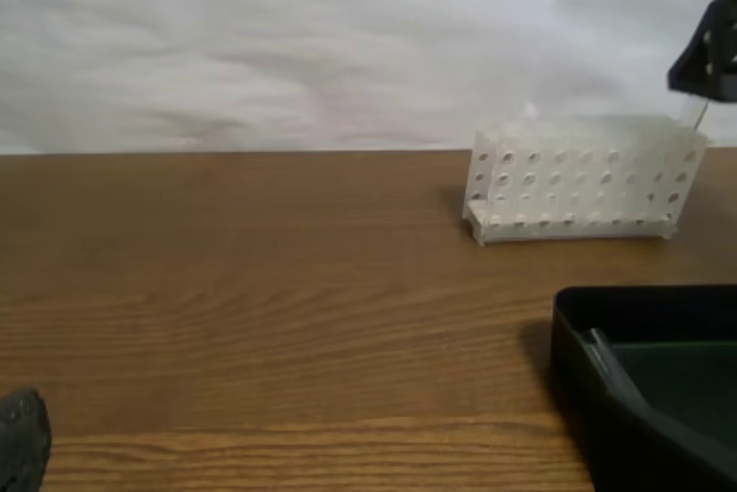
The rack seen at (582, 181) has a width of 4.1 inches.
At full length, the rack seen at (582, 181) measures close to 7.4 inches.
